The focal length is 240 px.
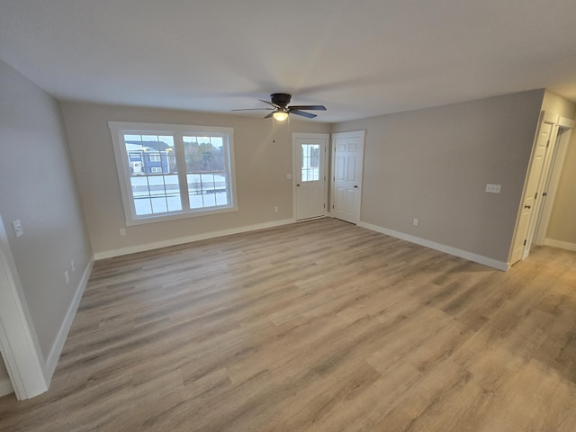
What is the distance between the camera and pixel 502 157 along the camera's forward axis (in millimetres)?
3318

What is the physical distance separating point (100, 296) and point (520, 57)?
491 centimetres

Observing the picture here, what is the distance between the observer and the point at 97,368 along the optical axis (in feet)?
6.41

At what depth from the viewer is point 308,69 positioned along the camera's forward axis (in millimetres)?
2281

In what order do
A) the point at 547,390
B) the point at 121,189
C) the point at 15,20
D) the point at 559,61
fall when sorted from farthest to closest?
the point at 121,189, the point at 559,61, the point at 547,390, the point at 15,20

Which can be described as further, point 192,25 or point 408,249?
point 408,249

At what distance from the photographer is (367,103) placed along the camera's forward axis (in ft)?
12.1

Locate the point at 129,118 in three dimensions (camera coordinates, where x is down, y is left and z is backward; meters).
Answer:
(-1.57, 2.56, -3.87)

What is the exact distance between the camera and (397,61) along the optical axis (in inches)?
82.2

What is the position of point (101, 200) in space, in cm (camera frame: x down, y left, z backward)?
(-25, 301, -388)

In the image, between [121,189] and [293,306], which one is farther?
[121,189]

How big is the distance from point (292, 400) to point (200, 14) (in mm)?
2544

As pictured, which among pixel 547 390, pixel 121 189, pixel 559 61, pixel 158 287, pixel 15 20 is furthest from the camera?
pixel 121 189

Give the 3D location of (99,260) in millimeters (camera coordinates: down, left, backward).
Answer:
(733, 3102, -3959)

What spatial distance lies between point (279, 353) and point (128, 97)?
367cm

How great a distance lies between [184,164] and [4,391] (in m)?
3.51

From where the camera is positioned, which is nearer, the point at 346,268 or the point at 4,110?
the point at 4,110

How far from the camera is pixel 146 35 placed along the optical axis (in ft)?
5.36

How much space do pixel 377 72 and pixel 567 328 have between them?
308cm

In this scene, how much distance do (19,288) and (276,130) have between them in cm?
462

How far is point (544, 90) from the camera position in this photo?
9.47ft

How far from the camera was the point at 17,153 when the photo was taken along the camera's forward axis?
1970 millimetres

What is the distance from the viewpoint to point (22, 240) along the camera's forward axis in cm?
181
